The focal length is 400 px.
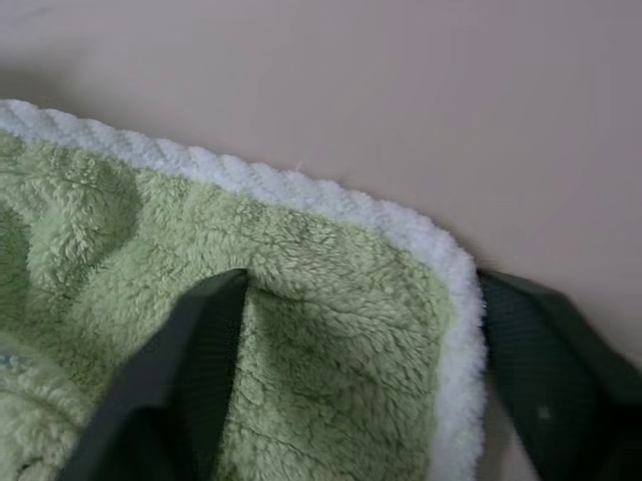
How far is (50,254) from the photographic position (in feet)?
0.335

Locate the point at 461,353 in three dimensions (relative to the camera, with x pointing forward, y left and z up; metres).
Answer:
(0.085, -0.031, -0.024)

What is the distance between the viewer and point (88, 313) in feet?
0.334

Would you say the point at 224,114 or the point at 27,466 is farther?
the point at 224,114

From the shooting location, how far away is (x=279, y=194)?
0.103 meters

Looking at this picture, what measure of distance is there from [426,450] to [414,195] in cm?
6.2

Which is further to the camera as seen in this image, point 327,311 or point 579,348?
point 327,311

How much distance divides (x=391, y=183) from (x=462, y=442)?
0.065m

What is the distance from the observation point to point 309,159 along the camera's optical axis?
0.378 ft

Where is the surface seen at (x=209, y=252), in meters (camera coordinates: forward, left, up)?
(0.102, 0.028, -0.003)

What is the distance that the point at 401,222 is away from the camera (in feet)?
0.312

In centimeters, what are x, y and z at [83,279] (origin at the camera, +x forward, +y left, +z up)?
(10.5, 6.2, -1.0)

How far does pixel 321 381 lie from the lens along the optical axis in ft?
0.299

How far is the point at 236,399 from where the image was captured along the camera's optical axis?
0.305 ft

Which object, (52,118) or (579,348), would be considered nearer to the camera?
(579,348)

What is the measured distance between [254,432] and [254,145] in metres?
0.079

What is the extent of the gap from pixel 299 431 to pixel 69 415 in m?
0.048

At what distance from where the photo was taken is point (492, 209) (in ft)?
0.335

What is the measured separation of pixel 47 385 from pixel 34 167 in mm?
59

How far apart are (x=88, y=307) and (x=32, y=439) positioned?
35 millimetres

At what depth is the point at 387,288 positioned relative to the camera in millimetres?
92
